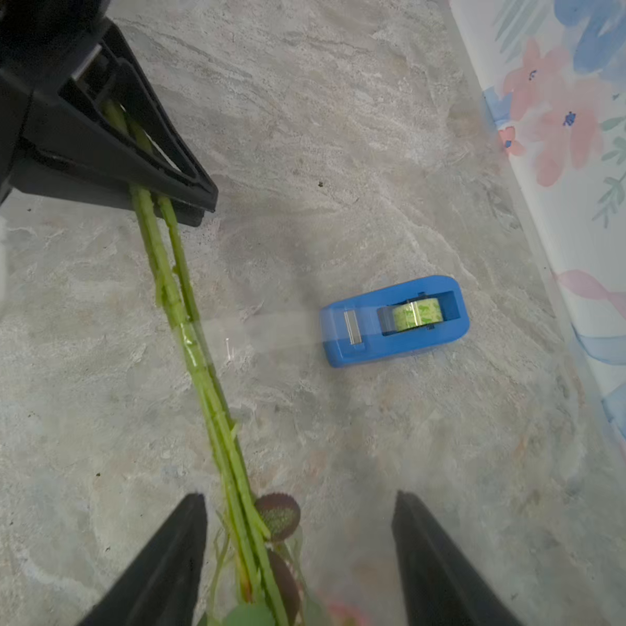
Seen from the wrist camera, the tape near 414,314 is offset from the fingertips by 84 mm to the right.
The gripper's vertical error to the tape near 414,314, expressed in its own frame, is 36 mm down.
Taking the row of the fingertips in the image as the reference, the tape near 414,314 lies above it.
